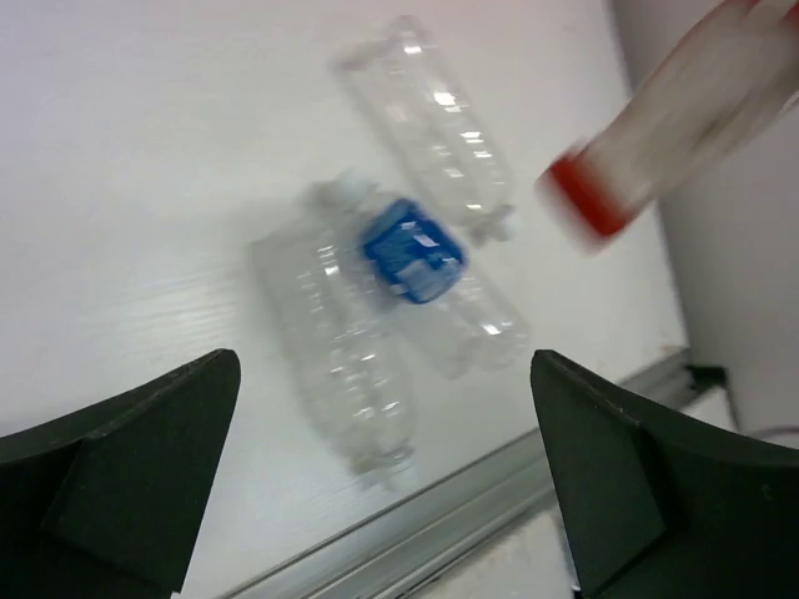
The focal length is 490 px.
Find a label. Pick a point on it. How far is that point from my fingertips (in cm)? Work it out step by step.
Where the fingertips would meet: pixel (383, 360), depth ≈ 14.9 cm
Label: pixel (417, 258), depth ≈ 37.3 cm
Forward = object depth - fingertip depth = 37.3 - 14.9 = 22.4 cm
Right of the fingertips ≈ 1.7 cm
Down from the fingertips ≈ -5.2 cm
Total distance = √(forward² + right² + down²) = √(22.4² + 1.7² + (-5.2)²) = 23.1 cm
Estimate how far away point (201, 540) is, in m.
0.317
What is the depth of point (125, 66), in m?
0.325
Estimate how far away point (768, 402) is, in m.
0.680
